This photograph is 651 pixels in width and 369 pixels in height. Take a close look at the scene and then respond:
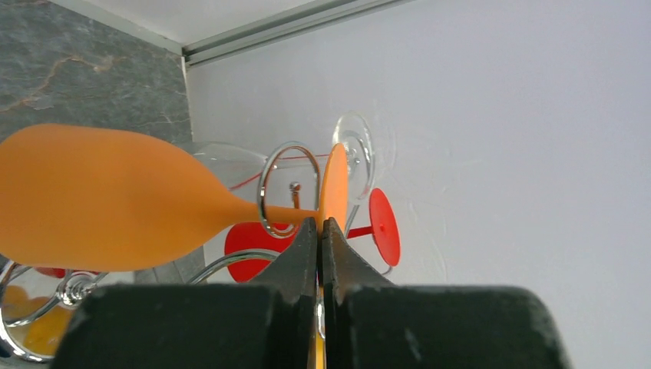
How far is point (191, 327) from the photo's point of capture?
0.032 metres

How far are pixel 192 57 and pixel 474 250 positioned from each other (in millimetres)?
548

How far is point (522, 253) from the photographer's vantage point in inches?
16.46

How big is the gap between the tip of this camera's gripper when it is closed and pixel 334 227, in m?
0.024

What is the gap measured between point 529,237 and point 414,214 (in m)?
0.143

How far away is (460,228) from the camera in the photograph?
0.446 m

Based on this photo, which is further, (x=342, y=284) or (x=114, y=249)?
(x=114, y=249)

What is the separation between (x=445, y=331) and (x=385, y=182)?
45.9 cm

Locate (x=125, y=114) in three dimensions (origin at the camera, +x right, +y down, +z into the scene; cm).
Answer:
(-26.9, -9.7, 44.6)

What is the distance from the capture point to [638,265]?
374 mm

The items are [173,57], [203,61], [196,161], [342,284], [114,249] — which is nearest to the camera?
[342,284]

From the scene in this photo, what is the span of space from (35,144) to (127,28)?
393mm

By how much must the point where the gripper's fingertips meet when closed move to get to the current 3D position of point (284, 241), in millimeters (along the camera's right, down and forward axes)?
(-38, 40, 187)

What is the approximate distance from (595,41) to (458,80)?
0.151 metres

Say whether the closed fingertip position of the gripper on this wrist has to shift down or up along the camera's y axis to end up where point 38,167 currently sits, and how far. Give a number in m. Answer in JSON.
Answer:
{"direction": "up", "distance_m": 0.025}

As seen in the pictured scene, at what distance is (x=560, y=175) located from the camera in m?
0.401

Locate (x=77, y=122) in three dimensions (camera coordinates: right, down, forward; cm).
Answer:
(-29.1, -7.5, 38.9)

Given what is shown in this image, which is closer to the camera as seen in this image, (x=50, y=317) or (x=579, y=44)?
(x=50, y=317)

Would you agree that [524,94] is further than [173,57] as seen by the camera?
No

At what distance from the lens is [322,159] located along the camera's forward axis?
0.518 m

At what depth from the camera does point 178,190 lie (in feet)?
0.527

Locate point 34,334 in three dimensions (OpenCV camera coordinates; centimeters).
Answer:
(-28.1, 14.5, 32.1)

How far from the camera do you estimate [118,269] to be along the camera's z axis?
0.528 feet

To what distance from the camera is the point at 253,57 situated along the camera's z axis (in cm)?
56.1

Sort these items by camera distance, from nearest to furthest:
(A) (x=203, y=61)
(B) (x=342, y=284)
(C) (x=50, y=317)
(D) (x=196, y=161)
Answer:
(B) (x=342, y=284) < (D) (x=196, y=161) < (C) (x=50, y=317) < (A) (x=203, y=61)

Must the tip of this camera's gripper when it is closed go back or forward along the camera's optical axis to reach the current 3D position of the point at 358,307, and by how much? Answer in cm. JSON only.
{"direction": "back", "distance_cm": 11.6}

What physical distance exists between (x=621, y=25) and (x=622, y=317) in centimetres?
33.4
